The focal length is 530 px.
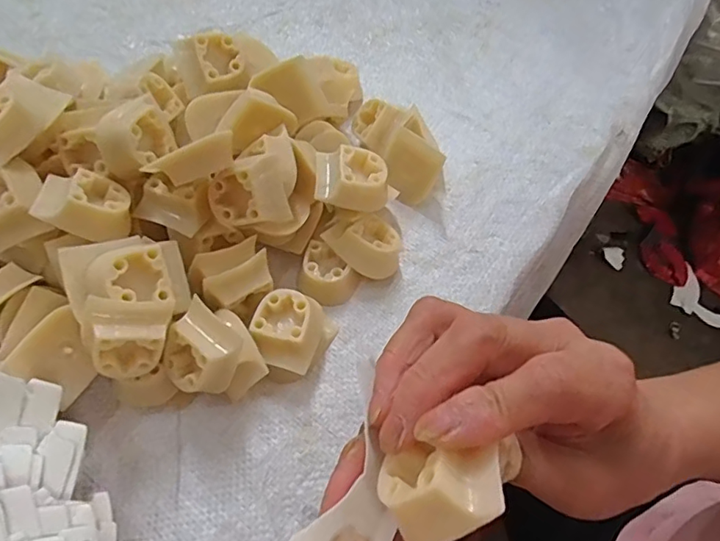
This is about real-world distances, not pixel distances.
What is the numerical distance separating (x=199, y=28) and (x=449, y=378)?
414 mm

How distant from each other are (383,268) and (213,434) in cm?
13.4

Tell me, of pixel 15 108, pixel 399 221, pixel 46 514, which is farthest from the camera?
pixel 399 221

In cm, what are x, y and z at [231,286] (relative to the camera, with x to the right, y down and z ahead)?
(-7.1, 0.9, 29.0)

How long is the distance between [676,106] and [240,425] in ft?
3.484

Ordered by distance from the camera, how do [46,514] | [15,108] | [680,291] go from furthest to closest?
[680,291]
[15,108]
[46,514]

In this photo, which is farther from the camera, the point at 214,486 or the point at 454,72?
the point at 454,72

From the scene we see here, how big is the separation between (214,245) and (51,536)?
16.2cm

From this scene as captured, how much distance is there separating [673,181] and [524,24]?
94.4 centimetres

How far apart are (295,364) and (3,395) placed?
0.442ft

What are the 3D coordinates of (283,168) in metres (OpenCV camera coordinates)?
(-0.043, -0.057, 0.297)

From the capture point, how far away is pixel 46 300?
26.8 cm

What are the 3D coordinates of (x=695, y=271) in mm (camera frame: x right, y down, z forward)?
(746, 2, 1170)

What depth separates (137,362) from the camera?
0.845 ft

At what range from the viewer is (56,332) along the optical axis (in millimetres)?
265

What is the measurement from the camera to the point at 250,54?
0.361m

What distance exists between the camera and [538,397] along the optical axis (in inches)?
5.96

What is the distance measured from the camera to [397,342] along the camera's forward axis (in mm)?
192

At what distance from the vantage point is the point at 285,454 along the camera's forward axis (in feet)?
0.912

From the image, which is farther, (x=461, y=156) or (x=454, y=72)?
(x=454, y=72)

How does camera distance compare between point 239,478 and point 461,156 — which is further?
point 461,156

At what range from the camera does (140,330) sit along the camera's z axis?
248mm

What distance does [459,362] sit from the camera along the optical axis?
16.7 cm
